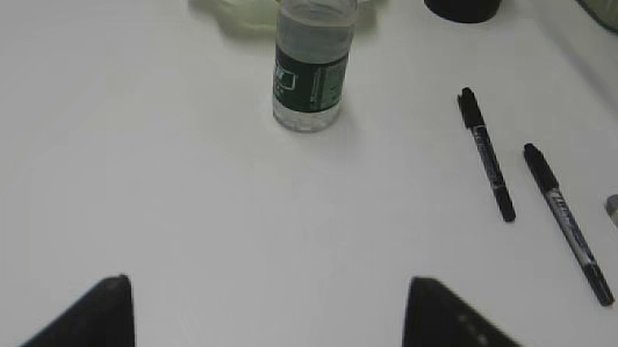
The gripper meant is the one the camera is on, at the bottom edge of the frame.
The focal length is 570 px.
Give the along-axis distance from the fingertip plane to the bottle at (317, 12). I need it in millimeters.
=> 316 mm
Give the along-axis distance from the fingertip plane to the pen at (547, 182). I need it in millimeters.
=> 317 mm
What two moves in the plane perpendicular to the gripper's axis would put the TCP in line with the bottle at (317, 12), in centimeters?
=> right: 4.0 cm; up: 3.2 cm
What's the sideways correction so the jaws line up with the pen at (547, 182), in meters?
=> right: 0.224 m
